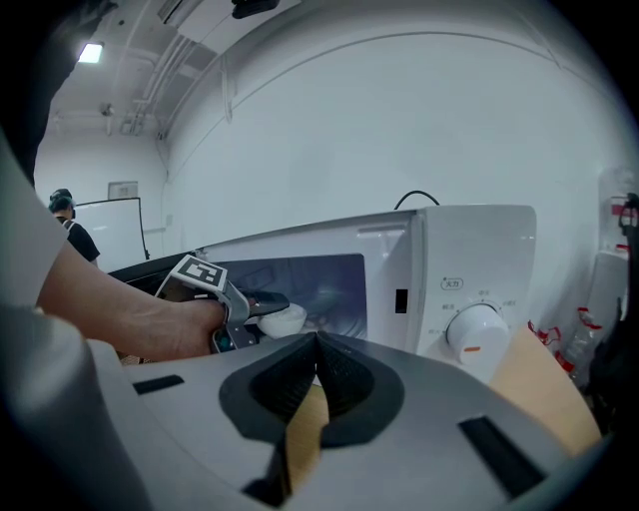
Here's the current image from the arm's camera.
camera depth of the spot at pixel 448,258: 3 in
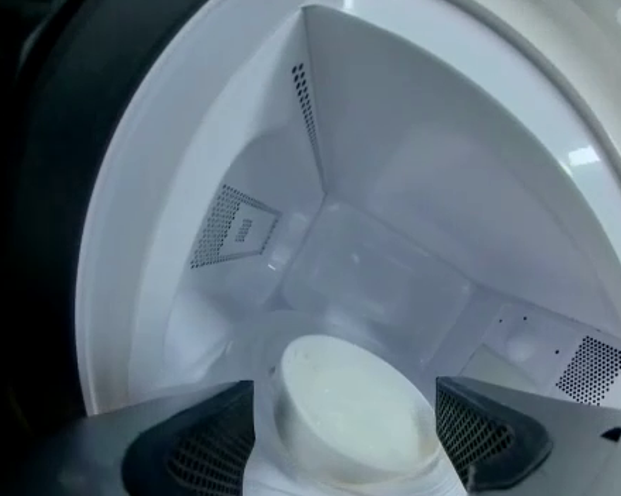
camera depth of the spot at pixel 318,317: 11 in
